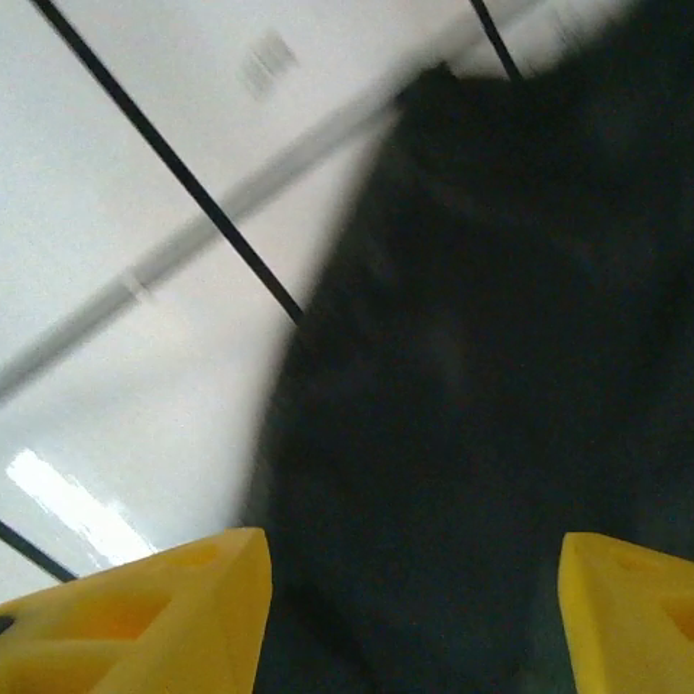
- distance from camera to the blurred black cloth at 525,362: 0.20 meters
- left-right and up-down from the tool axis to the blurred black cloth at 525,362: right 0.04 meters / down 0.02 meters
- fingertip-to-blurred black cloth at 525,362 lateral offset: right 0.04 meters
